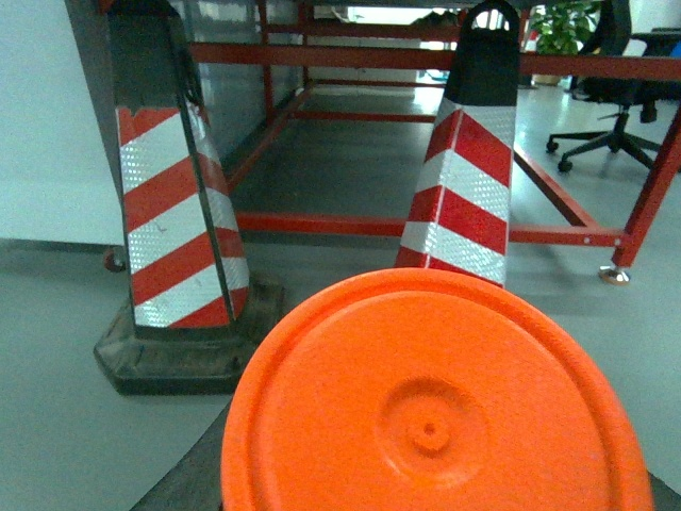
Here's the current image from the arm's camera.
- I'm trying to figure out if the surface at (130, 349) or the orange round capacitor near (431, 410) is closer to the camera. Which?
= orange round capacitor near (431, 410)
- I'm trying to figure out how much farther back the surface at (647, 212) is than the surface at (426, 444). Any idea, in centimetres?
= 103.0
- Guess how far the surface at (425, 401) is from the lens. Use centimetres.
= 7.3
